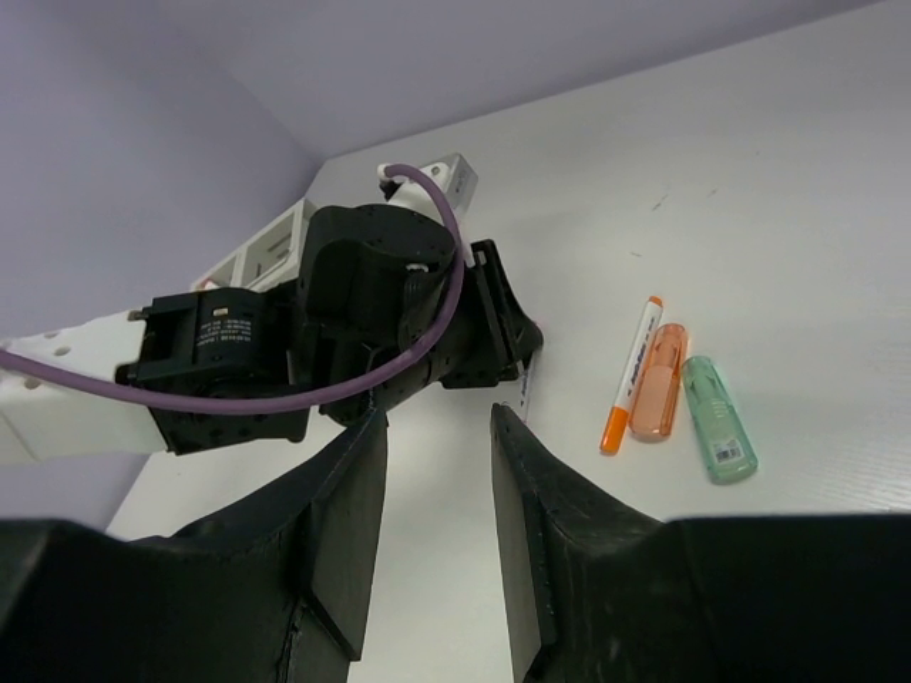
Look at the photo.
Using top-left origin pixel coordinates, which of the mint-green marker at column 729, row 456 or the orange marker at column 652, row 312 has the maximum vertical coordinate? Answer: The mint-green marker.
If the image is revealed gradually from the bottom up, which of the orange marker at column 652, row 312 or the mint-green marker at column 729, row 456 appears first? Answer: The mint-green marker.
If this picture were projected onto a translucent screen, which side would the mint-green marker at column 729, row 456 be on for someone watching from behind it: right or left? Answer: Left.
